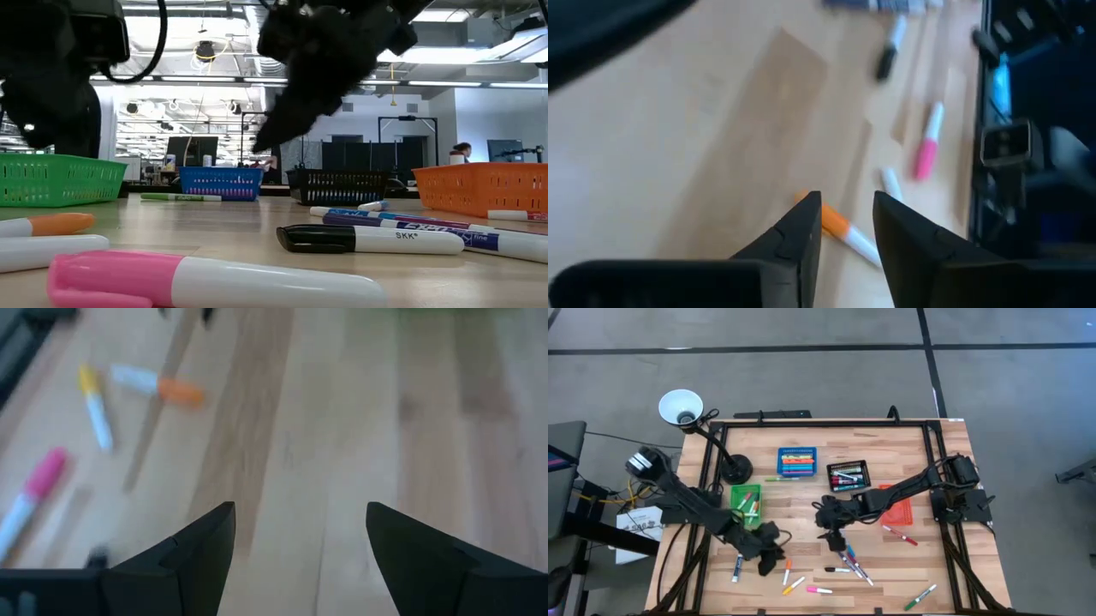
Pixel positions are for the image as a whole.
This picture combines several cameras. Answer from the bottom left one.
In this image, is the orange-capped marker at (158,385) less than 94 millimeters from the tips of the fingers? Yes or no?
no
